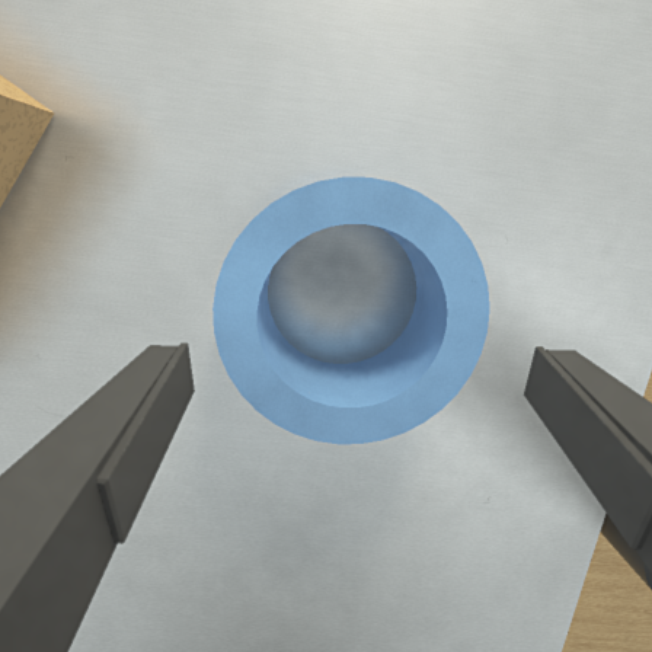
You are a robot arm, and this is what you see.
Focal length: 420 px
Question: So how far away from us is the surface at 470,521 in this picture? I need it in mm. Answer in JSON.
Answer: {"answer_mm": 257}

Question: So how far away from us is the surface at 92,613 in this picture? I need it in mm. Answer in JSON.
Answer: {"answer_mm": 264}

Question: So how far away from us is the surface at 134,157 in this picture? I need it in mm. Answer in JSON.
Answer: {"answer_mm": 189}

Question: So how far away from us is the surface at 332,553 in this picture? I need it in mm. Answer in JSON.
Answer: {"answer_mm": 259}

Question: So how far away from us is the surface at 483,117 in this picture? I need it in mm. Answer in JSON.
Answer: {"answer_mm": 190}

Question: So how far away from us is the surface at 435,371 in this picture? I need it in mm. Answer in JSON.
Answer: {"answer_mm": 175}

